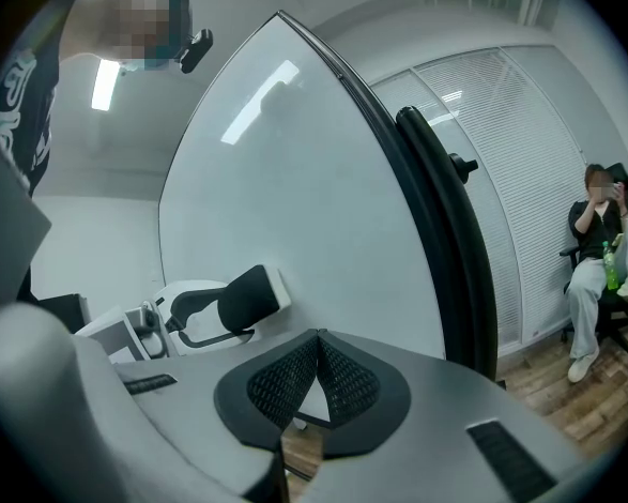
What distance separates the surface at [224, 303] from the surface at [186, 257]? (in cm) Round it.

31cm.

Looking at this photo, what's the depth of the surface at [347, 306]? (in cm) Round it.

14cm.

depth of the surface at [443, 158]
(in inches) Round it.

3in.

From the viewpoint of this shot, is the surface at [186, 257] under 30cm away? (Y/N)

N.

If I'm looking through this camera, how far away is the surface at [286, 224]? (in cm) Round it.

17cm.

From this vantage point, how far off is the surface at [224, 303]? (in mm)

187mm.

